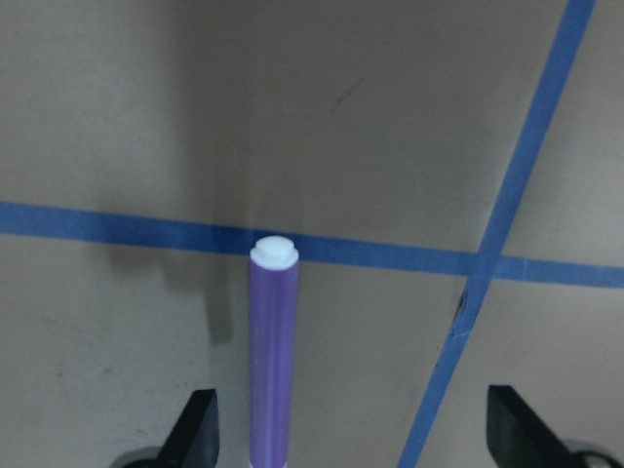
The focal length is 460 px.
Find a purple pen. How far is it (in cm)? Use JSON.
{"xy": [274, 268], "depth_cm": 16.2}
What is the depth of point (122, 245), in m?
0.16
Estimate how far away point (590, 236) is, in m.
0.20
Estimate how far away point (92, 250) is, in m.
0.15
